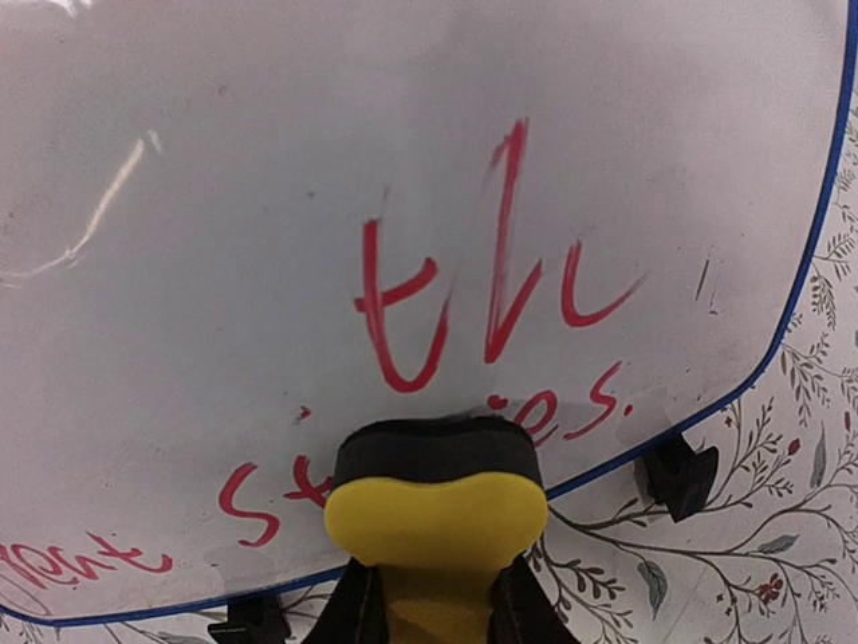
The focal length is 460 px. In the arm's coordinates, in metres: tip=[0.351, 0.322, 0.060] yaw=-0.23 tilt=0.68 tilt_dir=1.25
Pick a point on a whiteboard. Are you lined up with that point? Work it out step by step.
Whiteboard: pixel (299, 222)
Going straight down, the gripper lands at: (437, 554)
Gap right in the picture ~ -0.020 m
Gap up in the picture ~ 0.056 m
Picture right, in the arm's axes = (cos(yaw), sin(yaw)) = (cos(-0.23), sin(-0.23)) = (0.974, -0.228)
Picture up, in the arm's axes = (-sin(yaw), cos(yaw)) = (0.228, 0.974)
Move = gap right * picture right + gap up * picture up = -0.020 * (0.974, -0.228) + 0.056 * (0.228, 0.974) = (-0.007, 0.059) m
New position = tip + move = (0.351, 0.322) + (-0.007, 0.059) = (0.344, 0.381) m
Length of the move = sqrt((-0.007)**2 + 0.059**2) = 0.059 m
Lined up (within 0.02 m)? 0.059 >= 0.02, so no
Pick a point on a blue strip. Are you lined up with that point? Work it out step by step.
Blue strip: pixel (558, 490)
Going straight down, the gripper lands at: (437, 554)
Gap right in the picture ~ 0.039 m
Gap up in the picture ~ 0.009 m
Picture right, in the arm's axes = (cos(yaw), sin(yaw)) = (cos(-0.23), sin(-0.23)) = (0.974, -0.228)
Picture up, in the arm's axes = (-sin(yaw), cos(yaw)) = (0.228, 0.974)
Move = gap right * picture right + gap up * picture up = 0.039 * (0.974, -0.228) + 0.009 * (0.228, 0.974) = (0.040, 0.000) m
New position = tip + move = (0.351, 0.322) + (0.040, 0.000) = (0.391, 0.322) m
Length of the move = sqrt(0.040**2 + 0.000**2) = 0.040 m
Lined up (within 0.02 m)? 0.040 >= 0.02, so no
